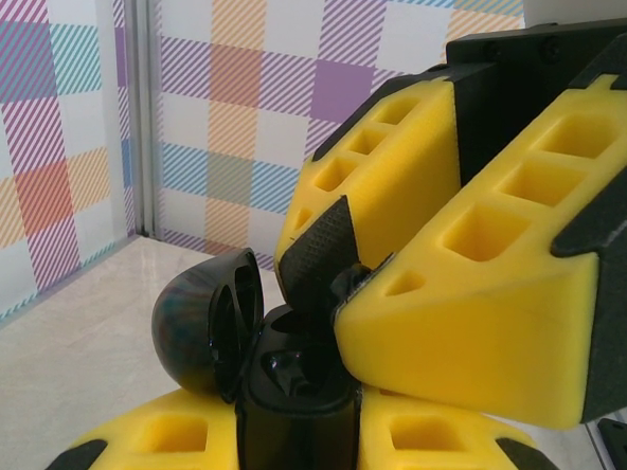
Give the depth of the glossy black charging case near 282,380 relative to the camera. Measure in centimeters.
7.4 centimeters, roughly.
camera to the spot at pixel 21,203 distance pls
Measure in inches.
Maybe 20.8 inches.
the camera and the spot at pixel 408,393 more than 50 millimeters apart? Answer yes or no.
yes
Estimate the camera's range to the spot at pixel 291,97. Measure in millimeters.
The spot at pixel 291,97 sits about 666 millimeters away.
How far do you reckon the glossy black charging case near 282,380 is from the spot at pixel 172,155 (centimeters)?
Looks like 74.8 centimeters.
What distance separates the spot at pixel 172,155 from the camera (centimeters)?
Approximately 75.6 centimeters.
